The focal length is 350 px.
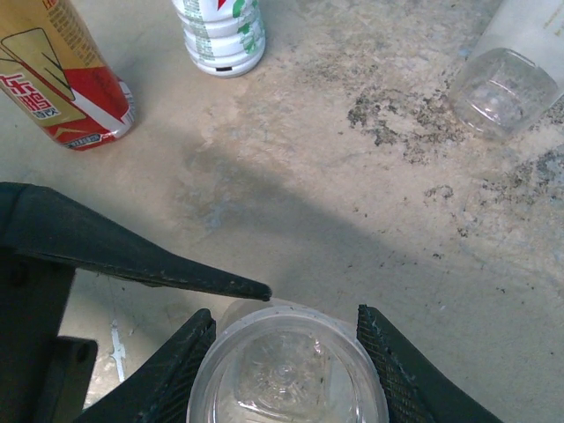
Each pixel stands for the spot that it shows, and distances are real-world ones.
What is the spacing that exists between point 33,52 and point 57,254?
0.15 metres

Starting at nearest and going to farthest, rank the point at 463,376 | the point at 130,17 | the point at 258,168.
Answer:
the point at 463,376 → the point at 258,168 → the point at 130,17

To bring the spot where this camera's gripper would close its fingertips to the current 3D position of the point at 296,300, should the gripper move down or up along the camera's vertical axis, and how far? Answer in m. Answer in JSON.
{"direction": "down", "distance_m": 0.027}

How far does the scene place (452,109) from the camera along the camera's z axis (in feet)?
0.90

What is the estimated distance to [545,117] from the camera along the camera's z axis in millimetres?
269

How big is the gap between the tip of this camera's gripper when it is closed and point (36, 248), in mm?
74

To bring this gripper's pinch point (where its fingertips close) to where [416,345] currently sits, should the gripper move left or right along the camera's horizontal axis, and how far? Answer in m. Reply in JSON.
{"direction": "right", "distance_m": 0.081}

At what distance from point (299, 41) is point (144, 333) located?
0.27 m

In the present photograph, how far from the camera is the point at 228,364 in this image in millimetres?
83

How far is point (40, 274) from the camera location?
0.344 ft

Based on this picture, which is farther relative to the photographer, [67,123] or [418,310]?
[67,123]

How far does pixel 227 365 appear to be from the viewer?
0.08m

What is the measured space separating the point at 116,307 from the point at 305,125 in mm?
189

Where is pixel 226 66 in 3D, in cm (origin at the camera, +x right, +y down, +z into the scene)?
(-4.5, -11.6, 27.8)

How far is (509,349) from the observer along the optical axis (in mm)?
208

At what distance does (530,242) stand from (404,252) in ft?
0.28

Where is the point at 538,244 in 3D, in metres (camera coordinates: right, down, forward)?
(0.174, 0.024, 0.232)

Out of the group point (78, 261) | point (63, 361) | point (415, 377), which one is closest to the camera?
point (415, 377)

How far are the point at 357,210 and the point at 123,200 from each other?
17.1cm

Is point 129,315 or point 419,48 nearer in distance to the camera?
point 129,315

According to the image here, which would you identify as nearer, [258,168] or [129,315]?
[129,315]

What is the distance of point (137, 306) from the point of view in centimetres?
22.6

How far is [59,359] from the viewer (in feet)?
0.42

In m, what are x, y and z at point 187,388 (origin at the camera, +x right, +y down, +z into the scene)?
(-0.021, 0.040, 0.077)

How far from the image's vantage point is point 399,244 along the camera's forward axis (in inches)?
9.27

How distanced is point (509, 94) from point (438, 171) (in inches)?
3.67

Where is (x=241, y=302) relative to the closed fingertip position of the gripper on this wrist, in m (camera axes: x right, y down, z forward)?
(-0.028, 0.028, 0.129)
